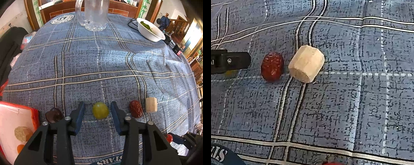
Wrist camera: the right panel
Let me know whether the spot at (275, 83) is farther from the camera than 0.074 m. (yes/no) yes
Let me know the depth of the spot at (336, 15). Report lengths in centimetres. 21.8 cm
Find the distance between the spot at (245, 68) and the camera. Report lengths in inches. 8.0 in
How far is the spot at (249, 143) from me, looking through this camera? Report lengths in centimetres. 15.4 cm
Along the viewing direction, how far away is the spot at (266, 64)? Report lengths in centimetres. 18.1 cm
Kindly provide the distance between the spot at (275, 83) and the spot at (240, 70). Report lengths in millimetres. 58 mm
